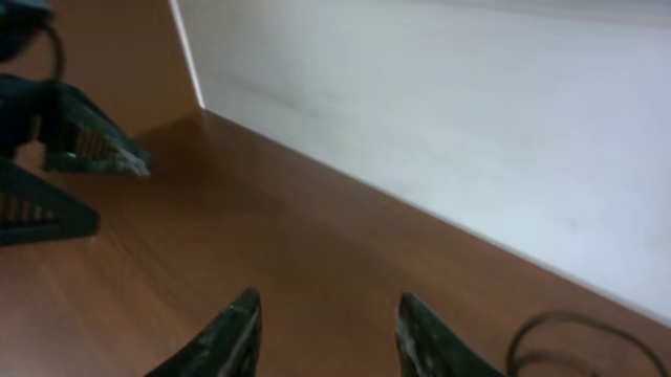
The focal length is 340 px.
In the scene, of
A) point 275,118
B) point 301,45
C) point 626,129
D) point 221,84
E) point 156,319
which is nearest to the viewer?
point 626,129

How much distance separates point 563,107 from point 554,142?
0.050 meters

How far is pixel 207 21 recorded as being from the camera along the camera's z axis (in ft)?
2.648

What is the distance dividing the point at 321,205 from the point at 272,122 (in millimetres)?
287

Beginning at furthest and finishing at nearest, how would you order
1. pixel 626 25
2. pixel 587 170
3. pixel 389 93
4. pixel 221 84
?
pixel 221 84, pixel 389 93, pixel 587 170, pixel 626 25

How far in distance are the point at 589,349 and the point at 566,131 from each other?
28.9 centimetres

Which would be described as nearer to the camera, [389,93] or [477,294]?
[477,294]

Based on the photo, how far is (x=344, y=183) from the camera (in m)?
0.733

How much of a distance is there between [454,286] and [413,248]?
9.3 centimetres

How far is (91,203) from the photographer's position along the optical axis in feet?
2.288

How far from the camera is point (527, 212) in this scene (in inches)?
20.57

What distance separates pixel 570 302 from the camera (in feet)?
1.638

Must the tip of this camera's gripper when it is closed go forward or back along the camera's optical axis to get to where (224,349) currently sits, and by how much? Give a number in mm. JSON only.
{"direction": "back", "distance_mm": 32}

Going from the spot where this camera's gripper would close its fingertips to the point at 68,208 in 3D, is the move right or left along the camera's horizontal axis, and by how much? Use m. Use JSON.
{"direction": "left", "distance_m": 0.134}

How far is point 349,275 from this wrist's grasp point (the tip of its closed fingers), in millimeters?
463

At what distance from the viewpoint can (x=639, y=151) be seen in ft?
1.296

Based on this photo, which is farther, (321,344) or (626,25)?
(321,344)

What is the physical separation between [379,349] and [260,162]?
501 millimetres

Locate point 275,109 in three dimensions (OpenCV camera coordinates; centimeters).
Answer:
(-13.7, -18.5, 81.2)

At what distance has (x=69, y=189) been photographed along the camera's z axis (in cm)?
73.7

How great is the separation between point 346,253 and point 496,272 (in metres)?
0.244

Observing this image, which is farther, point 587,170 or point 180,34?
point 180,34

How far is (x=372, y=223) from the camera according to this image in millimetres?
638

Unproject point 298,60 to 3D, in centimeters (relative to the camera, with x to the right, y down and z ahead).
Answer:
(-6.9, -25.4, 68.0)

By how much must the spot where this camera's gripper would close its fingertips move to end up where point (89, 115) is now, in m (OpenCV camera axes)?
(-0.177, -0.087, 0.151)

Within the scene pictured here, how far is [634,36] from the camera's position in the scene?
0.349 metres

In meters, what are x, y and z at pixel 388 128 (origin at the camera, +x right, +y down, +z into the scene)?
(0.101, -0.107, 0.619)
